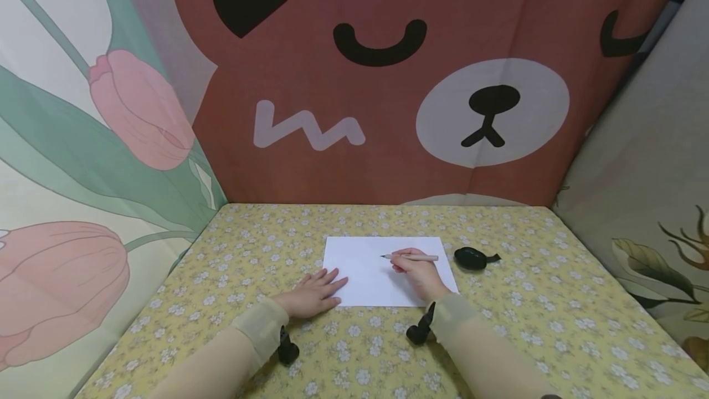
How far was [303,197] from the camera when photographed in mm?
809

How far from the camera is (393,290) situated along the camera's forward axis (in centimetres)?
55.8

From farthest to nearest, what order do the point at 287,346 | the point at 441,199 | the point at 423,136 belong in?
1. the point at 441,199
2. the point at 423,136
3. the point at 287,346

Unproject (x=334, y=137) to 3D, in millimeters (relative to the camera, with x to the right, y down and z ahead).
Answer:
(-46, -178, 673)

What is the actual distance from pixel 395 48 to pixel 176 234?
0.698m

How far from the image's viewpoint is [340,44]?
0.533 m

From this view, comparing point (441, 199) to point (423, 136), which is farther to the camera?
point (441, 199)

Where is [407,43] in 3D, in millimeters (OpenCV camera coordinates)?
(113, -352, 532)

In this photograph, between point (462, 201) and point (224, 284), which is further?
point (462, 201)

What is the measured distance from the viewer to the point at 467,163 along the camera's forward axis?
27.50 inches

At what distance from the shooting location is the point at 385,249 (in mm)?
661

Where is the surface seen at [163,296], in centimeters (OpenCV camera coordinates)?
(-41.2, 23.5, 57.4)

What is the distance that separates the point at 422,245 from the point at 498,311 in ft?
0.719

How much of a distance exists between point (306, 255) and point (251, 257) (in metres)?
0.138

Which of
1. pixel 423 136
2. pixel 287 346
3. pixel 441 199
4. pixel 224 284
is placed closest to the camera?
pixel 287 346

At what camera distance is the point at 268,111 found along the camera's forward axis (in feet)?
2.128

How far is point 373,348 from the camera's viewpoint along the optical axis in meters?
0.466

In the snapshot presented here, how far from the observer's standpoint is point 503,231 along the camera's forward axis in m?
0.702

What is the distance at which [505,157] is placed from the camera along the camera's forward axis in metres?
0.675

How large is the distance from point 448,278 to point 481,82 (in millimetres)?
485

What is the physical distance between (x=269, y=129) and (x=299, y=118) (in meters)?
0.082

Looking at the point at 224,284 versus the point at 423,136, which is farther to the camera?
the point at 423,136

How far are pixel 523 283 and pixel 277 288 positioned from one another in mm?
537
